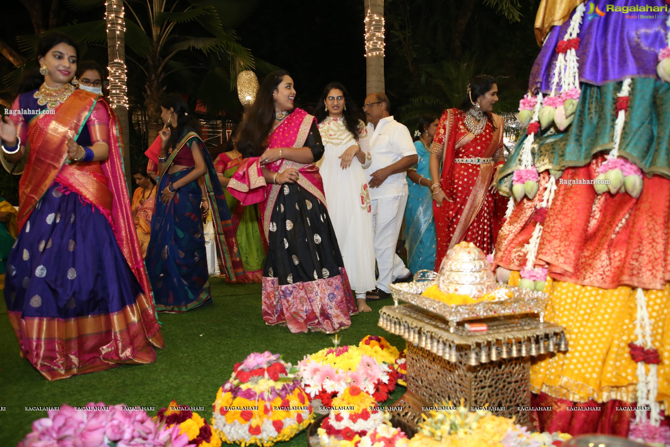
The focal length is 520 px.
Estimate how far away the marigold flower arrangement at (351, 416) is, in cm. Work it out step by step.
Edge pixels: (323, 420), (383, 420)
Real span ~ 23.4 cm
Span in the image = 383 - 323 = 60 px
Depth = focal length * real span / span in the image = 520 * 23.4 / 60 = 202.8 cm
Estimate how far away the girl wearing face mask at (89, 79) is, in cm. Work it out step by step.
Edge pixels: (90, 60), (90, 92)
Real span ~ 23.8 cm
Span in the image = 92 - 60 = 32 px
Depth = focal length * real span / span in the image = 520 * 23.8 / 32 = 386.8 cm
